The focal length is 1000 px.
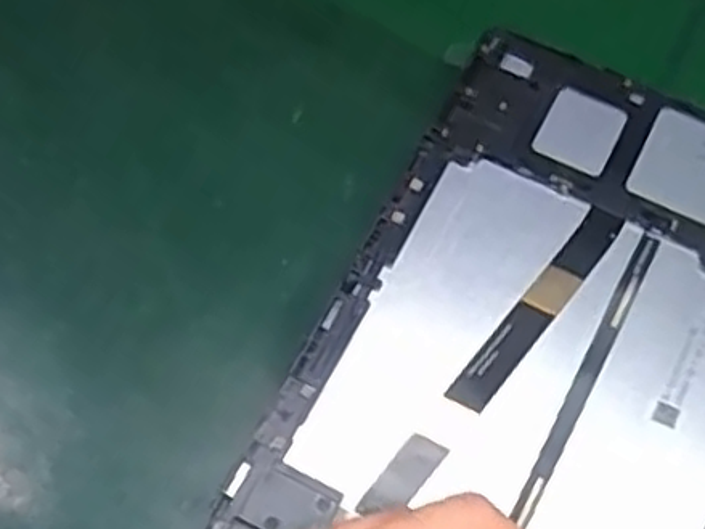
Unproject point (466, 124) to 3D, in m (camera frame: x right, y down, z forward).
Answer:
(0.043, -0.053, 0.385)

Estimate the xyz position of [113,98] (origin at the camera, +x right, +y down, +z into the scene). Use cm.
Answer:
(-9.7, -6.7, 40.9)

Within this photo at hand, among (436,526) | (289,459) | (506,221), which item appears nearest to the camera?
(436,526)

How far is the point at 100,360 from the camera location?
362 millimetres

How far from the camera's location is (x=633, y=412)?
335 mm

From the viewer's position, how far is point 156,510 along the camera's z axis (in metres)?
0.340

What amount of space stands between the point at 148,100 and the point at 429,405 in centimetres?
17.4

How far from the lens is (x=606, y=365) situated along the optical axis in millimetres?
341

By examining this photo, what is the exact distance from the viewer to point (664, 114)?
1.273 ft

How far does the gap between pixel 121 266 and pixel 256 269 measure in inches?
2.00

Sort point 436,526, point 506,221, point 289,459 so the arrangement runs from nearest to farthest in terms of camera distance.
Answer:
point 436,526
point 289,459
point 506,221

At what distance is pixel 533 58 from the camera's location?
400mm

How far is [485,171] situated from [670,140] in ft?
0.237

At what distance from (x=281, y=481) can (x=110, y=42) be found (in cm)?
20.6

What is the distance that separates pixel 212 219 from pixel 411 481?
13.3 cm

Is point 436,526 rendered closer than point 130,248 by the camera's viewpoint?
Yes

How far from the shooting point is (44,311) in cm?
36.7

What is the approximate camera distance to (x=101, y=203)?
15.35 inches

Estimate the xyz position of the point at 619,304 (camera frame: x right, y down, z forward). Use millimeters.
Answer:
(94, 14, 351)

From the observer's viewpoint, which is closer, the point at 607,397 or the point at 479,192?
the point at 607,397

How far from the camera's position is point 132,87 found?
1.352 feet

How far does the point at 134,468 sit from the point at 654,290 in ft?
0.637
